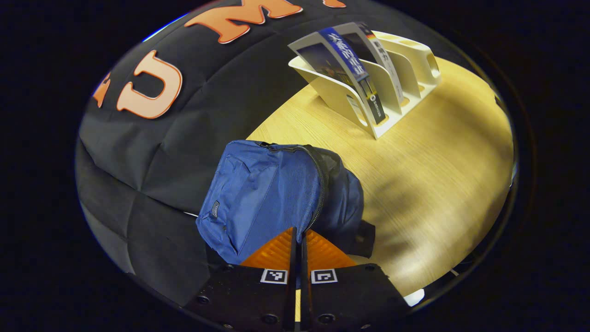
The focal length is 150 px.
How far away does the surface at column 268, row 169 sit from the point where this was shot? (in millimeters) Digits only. 311
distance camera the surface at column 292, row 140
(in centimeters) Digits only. 44.6
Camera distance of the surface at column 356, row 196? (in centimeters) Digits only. 21.4
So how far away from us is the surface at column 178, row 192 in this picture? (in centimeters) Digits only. 58.9
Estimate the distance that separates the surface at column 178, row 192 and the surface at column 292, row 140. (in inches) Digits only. 26.0
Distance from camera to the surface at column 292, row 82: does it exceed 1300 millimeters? Nope.
